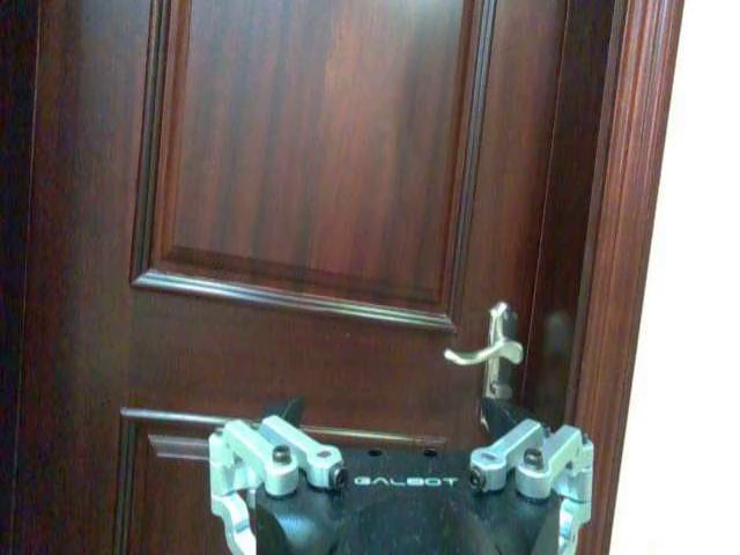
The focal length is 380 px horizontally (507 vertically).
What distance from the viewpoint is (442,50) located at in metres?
0.544

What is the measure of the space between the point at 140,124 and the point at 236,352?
25.3cm

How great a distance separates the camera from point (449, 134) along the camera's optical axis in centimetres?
55.4

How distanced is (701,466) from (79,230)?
0.882 meters

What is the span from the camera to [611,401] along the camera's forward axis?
0.476 m

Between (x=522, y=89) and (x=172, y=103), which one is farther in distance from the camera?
(x=522, y=89)

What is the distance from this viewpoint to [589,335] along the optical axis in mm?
481

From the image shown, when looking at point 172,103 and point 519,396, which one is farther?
point 519,396

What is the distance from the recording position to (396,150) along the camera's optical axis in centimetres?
54.2

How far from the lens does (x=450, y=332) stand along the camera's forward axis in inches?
22.28

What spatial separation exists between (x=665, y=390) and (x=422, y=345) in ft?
1.112

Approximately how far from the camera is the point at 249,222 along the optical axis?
51.4 centimetres

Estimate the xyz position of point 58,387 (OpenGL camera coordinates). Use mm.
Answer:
(-406, -102, -481)

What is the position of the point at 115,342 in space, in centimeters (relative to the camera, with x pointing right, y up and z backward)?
(-34.0, -5.9, -49.1)

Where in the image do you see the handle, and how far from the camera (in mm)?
[490,346], 538 mm

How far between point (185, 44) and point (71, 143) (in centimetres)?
16.9

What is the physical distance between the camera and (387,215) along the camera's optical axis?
545mm

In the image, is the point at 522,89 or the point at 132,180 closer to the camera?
the point at 132,180
